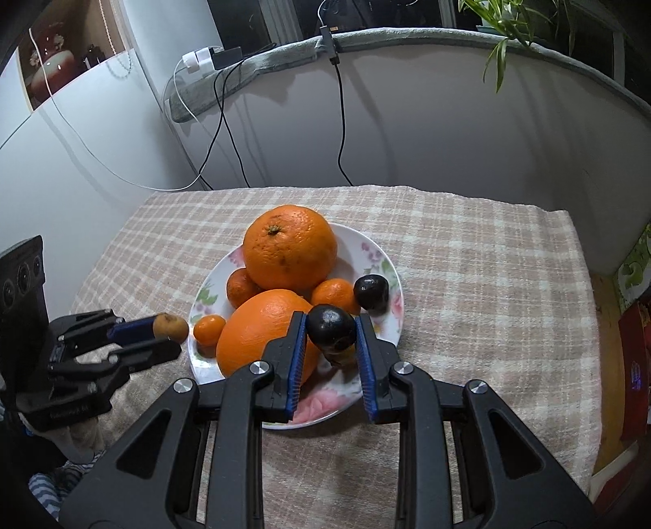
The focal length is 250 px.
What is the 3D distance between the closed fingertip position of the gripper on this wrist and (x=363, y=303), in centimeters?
4.2

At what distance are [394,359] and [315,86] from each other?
1.368ft

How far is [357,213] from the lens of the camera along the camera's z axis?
0.277 meters

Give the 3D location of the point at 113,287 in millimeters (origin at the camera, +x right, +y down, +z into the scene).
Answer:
(-362, 51, 305)

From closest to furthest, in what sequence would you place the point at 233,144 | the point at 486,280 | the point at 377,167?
the point at 486,280, the point at 377,167, the point at 233,144

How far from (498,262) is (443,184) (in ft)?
0.848

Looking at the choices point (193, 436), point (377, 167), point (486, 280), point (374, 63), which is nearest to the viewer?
point (193, 436)

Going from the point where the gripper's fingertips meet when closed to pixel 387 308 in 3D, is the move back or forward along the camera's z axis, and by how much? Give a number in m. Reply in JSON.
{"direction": "forward", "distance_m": 0.037}

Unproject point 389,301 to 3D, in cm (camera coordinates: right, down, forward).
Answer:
(4.2, 3.1, 16.8)

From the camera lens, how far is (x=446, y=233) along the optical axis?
0.755 feet

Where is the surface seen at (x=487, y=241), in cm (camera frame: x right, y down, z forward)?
(15.8, -1.5, 21.1)

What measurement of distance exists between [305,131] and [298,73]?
11.8 centimetres

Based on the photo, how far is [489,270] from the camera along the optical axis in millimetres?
193

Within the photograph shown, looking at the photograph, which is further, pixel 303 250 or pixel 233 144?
pixel 233 144

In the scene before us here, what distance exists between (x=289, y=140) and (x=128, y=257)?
382 millimetres

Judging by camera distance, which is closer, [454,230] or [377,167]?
[454,230]

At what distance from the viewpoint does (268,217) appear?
0.182 m

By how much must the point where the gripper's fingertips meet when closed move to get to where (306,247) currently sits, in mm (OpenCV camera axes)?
(-15, -43, 43)

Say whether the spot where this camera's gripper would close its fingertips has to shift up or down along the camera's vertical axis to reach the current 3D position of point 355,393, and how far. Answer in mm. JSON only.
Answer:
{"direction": "down", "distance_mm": 43}

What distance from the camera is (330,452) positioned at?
0.130m

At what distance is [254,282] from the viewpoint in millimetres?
195

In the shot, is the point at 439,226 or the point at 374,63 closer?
the point at 439,226

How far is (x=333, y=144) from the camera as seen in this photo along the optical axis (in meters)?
0.431

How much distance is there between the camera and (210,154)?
21.70 inches

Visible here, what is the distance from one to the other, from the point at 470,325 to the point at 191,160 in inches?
28.74

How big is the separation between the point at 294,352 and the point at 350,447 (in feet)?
0.339

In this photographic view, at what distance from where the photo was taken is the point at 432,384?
0.224ft
